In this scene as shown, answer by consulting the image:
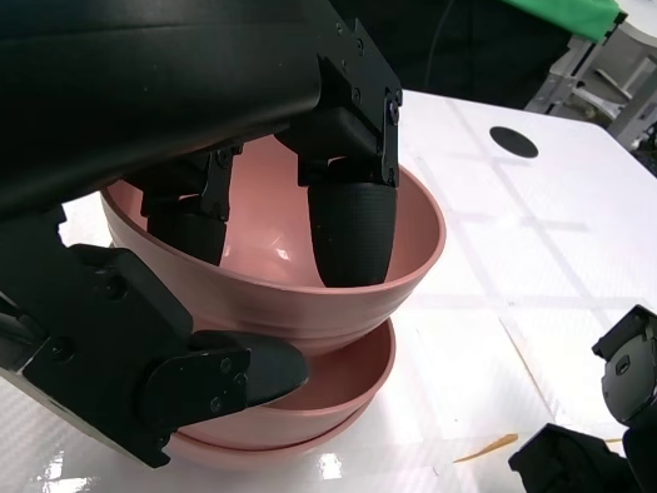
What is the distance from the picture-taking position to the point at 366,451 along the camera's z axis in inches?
9.46

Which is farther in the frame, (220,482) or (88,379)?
(220,482)

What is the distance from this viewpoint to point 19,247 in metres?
0.07

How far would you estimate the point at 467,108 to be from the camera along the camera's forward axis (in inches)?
22.87

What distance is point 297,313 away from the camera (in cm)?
12.8

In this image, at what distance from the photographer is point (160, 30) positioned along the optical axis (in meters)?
0.06

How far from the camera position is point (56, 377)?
0.254ft

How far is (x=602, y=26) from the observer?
34.32 inches

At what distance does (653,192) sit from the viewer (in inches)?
22.17

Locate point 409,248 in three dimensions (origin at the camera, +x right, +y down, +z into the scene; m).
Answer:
(0.031, 0.001, 0.189)

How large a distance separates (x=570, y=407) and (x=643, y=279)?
0.19 metres

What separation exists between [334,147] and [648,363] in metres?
0.12

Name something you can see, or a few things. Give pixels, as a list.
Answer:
- bowl (404, 230)

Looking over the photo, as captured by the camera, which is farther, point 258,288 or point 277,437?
point 277,437

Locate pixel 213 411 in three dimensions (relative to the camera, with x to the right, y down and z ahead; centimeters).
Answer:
(-2.4, 3.4, 10.3)

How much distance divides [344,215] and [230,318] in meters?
0.04

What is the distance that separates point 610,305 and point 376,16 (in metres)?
0.59

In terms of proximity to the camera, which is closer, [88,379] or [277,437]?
[88,379]
